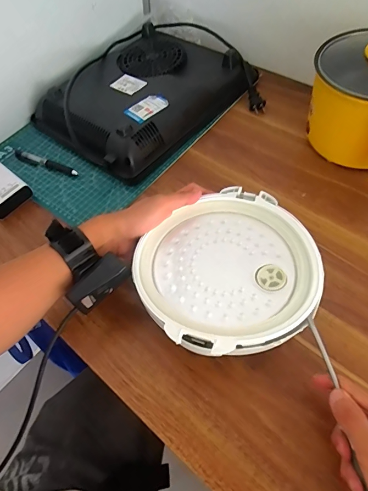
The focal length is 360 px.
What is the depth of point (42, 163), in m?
0.607
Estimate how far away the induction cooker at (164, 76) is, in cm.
65.7
